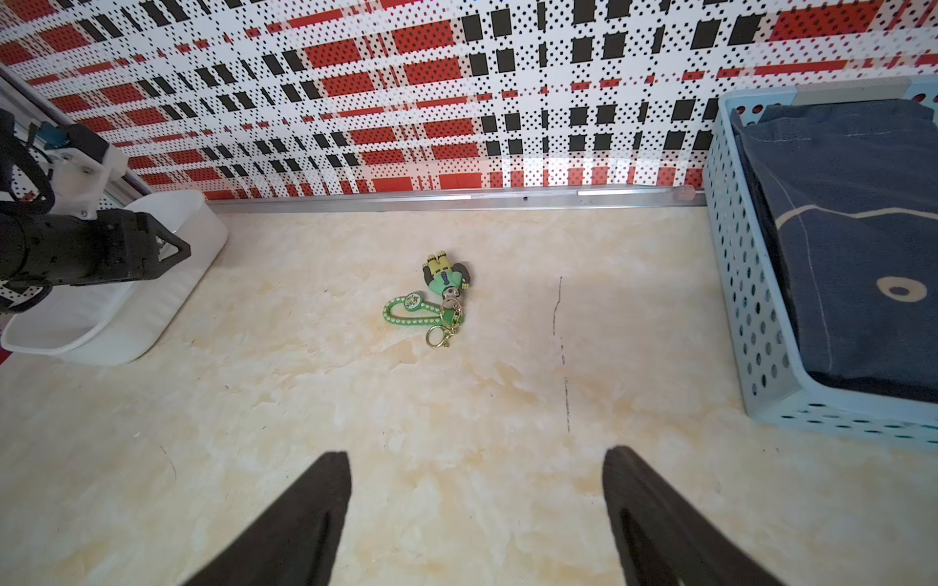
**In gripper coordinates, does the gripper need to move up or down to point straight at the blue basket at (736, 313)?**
down

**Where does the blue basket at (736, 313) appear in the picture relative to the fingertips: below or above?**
above

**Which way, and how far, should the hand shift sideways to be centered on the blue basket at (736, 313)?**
0.220 meters right

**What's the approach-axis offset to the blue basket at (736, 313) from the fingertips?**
0.178 meters

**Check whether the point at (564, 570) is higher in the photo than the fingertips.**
no

